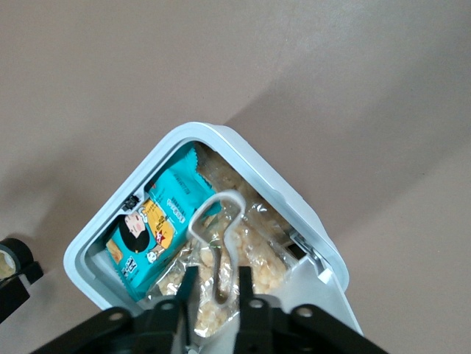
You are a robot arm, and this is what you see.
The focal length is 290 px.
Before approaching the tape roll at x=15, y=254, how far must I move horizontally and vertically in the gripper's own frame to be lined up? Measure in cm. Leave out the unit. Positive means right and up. [-24.6, -4.7]
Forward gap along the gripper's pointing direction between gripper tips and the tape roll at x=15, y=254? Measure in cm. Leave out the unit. 16.3
